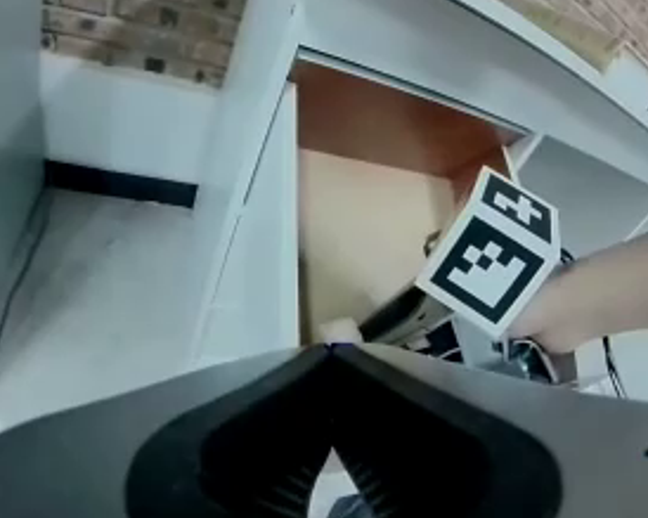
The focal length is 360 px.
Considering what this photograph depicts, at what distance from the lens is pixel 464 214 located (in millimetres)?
200

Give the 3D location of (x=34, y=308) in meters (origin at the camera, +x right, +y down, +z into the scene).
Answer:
(-0.609, 0.134, 0.651)

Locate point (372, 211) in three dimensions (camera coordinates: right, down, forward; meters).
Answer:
(0.057, -0.054, 0.410)

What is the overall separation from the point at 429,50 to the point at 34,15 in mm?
717

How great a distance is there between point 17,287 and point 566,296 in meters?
0.933

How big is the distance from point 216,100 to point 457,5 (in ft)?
2.152

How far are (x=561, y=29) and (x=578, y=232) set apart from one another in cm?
62.4

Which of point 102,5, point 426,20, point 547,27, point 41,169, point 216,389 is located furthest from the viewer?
point 41,169

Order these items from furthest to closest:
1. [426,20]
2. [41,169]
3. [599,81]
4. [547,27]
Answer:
[41,169] → [547,27] → [599,81] → [426,20]

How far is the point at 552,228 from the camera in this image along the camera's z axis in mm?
199

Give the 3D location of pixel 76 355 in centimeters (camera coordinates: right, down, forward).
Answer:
(-49.4, 21.7, 65.1)

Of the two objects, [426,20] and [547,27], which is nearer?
[426,20]

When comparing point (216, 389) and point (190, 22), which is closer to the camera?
point (216, 389)

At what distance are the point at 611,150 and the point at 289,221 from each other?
50.3 centimetres

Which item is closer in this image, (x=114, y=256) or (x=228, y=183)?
(x=228, y=183)

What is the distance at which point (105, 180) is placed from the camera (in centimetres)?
82.4

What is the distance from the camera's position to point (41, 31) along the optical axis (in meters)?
0.535

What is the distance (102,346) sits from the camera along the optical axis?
0.685m

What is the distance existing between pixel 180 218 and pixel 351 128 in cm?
70.9

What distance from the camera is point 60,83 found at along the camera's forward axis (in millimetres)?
615

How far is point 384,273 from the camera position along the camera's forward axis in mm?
395

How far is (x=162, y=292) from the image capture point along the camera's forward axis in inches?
31.61

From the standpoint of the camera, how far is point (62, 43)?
0.572 m
